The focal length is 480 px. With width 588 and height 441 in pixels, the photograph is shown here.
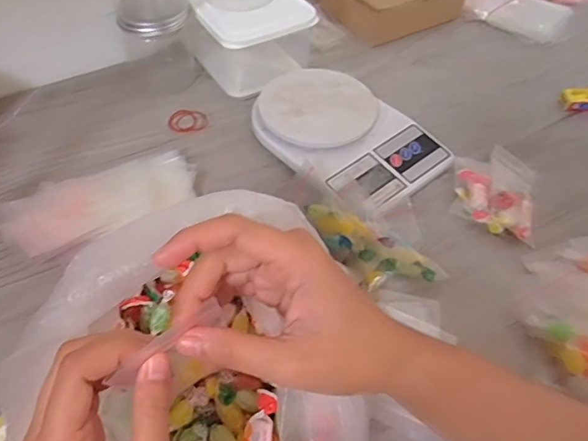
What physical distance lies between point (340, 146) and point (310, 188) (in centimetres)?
6.5

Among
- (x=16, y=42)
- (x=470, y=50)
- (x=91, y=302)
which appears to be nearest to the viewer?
(x=91, y=302)

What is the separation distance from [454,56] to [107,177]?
49.9cm

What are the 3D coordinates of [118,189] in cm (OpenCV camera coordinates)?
(-17.8, -3.2, 46.4)

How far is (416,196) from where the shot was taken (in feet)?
1.68

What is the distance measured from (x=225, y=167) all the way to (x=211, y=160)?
0.066 ft

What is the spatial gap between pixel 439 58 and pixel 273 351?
593 millimetres

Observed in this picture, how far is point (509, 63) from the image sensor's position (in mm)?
686

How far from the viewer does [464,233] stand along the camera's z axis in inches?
19.41

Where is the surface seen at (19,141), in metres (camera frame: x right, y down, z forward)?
(-0.341, -0.099, 0.551)

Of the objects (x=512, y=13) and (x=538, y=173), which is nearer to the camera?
(x=538, y=173)

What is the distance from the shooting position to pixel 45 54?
1.964ft

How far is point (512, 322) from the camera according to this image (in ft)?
1.43

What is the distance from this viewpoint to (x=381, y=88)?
0.65m

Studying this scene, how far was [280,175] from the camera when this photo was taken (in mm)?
524

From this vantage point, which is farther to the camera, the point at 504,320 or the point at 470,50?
the point at 470,50

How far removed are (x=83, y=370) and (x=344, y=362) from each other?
0.11 meters

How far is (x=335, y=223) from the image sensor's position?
454mm

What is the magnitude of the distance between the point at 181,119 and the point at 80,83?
17.8 centimetres

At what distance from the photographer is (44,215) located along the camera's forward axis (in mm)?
422

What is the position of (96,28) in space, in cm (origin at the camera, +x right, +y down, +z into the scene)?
(-26.5, -25.8, 60.3)

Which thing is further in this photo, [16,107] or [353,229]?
[16,107]

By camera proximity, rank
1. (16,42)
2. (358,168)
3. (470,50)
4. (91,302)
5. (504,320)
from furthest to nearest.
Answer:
(470,50)
(16,42)
(358,168)
(504,320)
(91,302)
